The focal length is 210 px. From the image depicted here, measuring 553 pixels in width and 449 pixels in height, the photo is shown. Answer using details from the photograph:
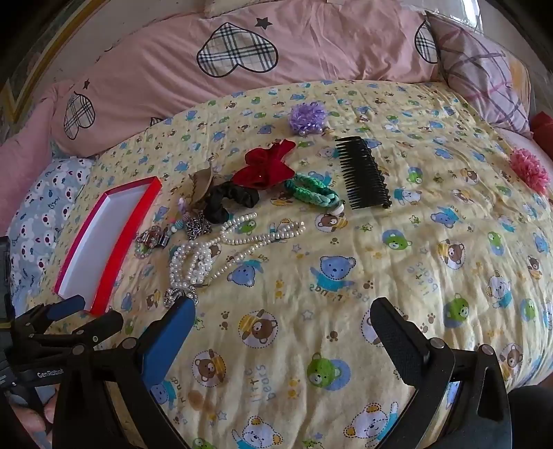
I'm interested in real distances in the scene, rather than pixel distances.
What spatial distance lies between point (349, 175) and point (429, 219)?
0.111 m

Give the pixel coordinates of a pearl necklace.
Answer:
[221, 249]

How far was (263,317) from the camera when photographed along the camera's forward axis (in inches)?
6.13

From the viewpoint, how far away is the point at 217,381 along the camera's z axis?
0.428 ft

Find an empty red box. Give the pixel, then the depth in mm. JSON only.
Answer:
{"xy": [104, 238], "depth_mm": 329}

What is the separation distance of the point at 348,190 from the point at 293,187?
0.066 meters

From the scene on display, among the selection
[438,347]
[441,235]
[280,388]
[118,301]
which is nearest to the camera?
[438,347]

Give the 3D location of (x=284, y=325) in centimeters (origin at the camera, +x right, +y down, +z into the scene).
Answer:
(0.3, 6.5, 14.7)

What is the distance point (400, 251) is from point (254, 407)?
16.7cm

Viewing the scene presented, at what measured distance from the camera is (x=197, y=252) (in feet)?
0.712

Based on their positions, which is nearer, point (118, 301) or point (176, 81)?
point (118, 301)

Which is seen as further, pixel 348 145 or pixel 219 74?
pixel 219 74

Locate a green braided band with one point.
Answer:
[311, 190]

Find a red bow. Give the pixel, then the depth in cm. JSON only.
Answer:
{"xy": [266, 166], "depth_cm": 26.8}

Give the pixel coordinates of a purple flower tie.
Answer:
(306, 117)

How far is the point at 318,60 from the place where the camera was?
0.407 m

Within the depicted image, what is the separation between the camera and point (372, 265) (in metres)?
0.158

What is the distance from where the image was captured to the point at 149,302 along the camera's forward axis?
0.205 metres

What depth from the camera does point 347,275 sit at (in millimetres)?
158

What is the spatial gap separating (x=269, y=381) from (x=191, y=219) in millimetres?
230

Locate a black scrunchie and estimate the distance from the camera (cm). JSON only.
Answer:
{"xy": [228, 200], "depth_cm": 28.0}

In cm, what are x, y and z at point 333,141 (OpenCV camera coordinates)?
(8.0, -14.6, 29.6)

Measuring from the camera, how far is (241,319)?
0.160 m
